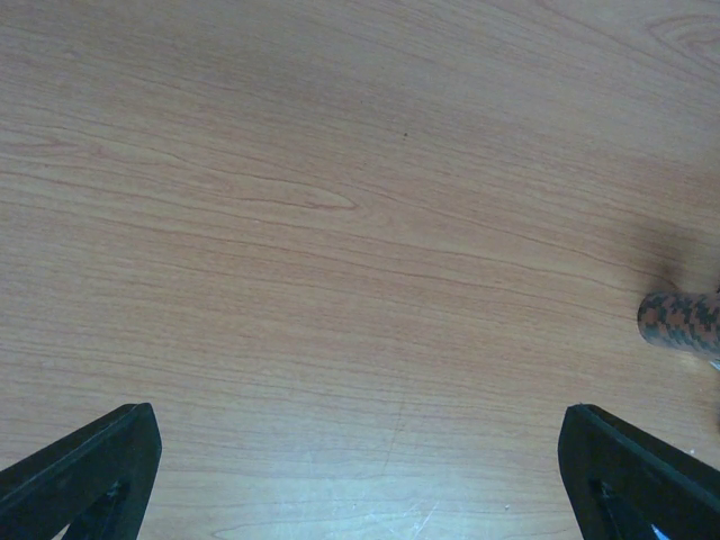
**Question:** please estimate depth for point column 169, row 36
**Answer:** about 24.9 centimetres

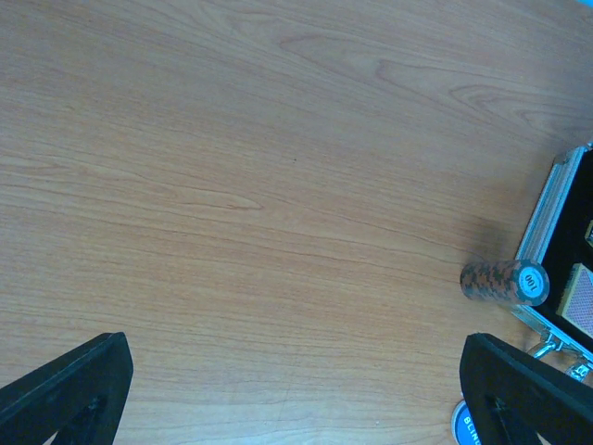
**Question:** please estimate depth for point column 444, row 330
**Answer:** about 35.8 centimetres

